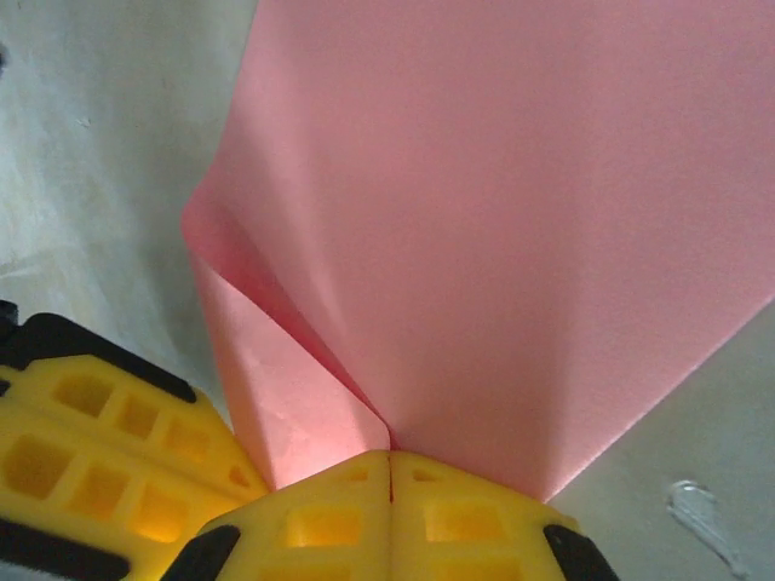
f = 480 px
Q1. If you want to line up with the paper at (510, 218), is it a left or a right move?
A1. Right.

